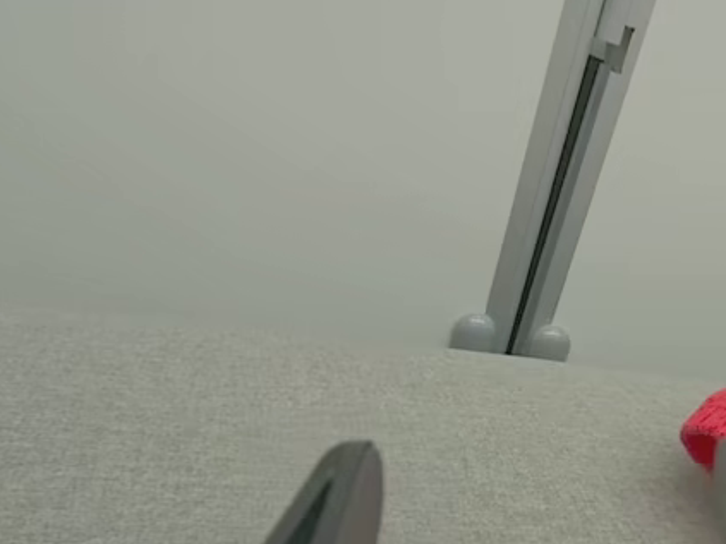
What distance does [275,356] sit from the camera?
15.32 inches

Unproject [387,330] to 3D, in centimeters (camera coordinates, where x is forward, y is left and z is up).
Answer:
(76.1, -2.1, -5.2)

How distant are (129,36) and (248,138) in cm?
10.0

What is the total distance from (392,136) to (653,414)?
36.9 centimetres

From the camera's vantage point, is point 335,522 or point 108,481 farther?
point 108,481

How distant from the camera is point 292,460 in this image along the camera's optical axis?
0.30 m

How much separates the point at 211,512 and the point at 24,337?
0.14m

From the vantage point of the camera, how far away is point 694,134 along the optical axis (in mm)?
694

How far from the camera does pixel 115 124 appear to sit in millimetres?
685

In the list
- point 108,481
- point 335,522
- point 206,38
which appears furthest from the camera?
point 206,38

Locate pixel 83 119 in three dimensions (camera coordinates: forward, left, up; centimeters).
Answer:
(68.2, 19.3, 10.5)

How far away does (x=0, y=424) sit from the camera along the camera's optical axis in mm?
305

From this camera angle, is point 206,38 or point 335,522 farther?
point 206,38

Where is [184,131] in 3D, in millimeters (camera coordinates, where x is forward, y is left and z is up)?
(688, 126, 100)

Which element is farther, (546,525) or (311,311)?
(311,311)

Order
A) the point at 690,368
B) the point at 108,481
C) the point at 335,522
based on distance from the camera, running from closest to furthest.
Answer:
the point at 335,522
the point at 108,481
the point at 690,368

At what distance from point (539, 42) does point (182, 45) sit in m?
0.26

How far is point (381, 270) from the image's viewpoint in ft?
2.42

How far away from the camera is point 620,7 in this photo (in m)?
0.66

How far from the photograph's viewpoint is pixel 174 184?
70.3 centimetres

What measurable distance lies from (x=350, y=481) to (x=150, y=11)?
606mm

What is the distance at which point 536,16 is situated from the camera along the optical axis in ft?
2.16

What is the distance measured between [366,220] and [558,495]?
0.44m
